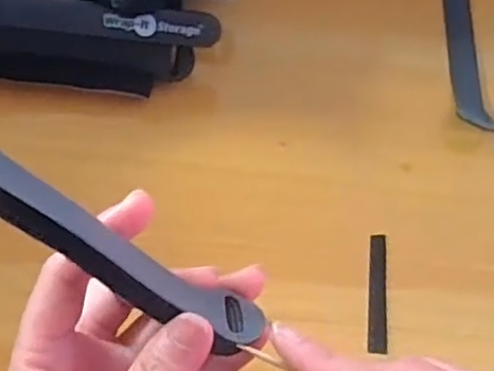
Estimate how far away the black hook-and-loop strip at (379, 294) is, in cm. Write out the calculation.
Opposite edges: (377, 234), (377, 354)
True span ≈ 7.1 cm
Span in the image = 354 - 234 = 120 px
Focal length ≈ 650 px
Depth = focal length * true span / span in the image = 650 * 7.1 / 120 = 38.5 cm
